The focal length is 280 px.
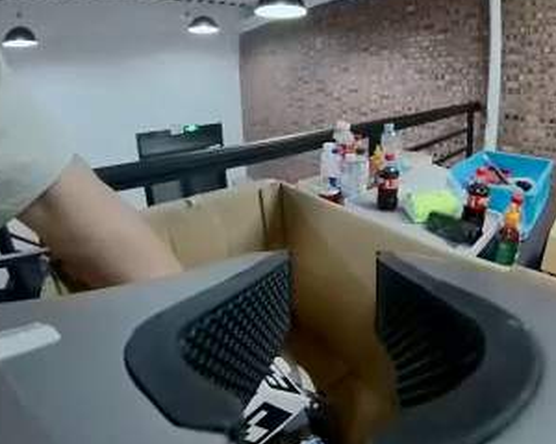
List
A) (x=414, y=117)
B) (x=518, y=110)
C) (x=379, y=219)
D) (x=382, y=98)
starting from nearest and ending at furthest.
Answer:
(x=379, y=219) < (x=414, y=117) < (x=518, y=110) < (x=382, y=98)

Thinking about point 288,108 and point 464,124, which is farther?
point 288,108

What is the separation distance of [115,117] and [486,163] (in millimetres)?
6141

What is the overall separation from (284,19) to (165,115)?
3.225 m

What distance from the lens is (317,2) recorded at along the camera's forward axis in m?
3.159

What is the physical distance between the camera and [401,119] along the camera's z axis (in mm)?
1471

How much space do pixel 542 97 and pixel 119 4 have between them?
6702 mm

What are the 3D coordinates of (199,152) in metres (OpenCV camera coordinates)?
(-0.280, -0.229, 0.963)

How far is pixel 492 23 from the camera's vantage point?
146.9cm

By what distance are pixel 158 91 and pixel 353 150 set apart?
18.521 ft

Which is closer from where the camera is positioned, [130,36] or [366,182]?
[366,182]

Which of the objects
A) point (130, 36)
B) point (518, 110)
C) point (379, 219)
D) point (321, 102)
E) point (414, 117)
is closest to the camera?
point (379, 219)

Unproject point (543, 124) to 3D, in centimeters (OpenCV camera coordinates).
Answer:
(222.7, -63.6, 162.1)

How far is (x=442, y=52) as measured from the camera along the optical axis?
2.104m

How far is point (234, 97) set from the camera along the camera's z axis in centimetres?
608.4

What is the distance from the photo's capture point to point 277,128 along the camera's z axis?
205.49 inches

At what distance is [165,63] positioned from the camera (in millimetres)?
5033

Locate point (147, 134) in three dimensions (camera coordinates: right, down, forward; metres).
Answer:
(-2.845, -1.700, 5.676)

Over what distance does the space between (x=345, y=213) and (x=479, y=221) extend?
46.3cm

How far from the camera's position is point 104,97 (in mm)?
4814

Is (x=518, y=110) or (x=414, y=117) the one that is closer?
(x=414, y=117)

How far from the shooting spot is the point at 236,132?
656.0cm

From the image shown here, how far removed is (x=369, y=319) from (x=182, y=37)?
6.298 meters
